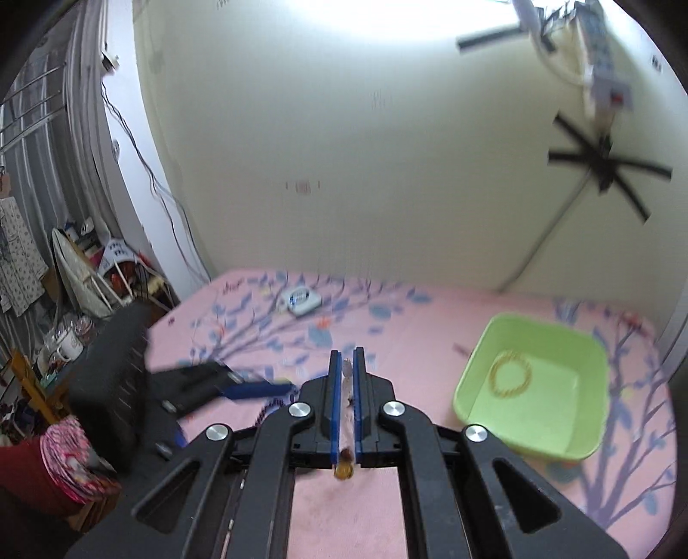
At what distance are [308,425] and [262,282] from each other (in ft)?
2.033

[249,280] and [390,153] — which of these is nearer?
[390,153]

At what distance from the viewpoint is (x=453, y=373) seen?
12.37 inches

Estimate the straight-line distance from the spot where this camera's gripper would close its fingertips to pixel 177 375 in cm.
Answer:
16.4

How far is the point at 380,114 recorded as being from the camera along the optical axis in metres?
0.321

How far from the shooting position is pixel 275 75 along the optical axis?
13.26 inches

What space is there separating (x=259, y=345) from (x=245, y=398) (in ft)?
0.862

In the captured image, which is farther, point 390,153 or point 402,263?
point 402,263

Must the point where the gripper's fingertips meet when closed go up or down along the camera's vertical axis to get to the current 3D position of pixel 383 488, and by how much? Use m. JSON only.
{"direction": "down", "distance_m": 0.160}

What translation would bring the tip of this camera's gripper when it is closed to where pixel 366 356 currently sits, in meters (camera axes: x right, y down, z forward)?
(0.029, 0.056, 0.254)

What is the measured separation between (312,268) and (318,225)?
0.395 ft

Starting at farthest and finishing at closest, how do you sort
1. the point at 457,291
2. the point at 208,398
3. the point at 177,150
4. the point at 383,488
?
1. the point at 177,150
2. the point at 457,291
3. the point at 383,488
4. the point at 208,398

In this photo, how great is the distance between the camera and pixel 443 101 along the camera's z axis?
267 mm

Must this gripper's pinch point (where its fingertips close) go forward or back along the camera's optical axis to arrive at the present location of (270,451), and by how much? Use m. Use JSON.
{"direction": "back", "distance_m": 0.070}

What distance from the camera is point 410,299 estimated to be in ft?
1.532

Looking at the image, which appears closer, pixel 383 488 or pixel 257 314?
pixel 383 488

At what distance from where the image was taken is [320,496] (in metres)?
0.216

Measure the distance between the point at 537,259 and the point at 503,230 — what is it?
0.073 metres

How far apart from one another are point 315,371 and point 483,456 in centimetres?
33.7

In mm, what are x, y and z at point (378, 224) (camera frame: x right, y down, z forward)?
(56, -121, 444)

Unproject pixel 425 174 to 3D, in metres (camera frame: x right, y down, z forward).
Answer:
(0.117, -0.177, 0.348)

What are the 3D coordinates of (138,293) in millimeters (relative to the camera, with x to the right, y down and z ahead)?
(-731, -5, 718)

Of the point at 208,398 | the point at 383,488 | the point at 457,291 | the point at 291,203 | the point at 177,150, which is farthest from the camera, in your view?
the point at 177,150

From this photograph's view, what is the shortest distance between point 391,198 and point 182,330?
0.548 meters

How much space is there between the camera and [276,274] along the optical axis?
667mm

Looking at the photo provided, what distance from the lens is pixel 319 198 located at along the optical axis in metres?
0.470

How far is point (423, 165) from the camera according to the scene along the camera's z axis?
34.2 centimetres
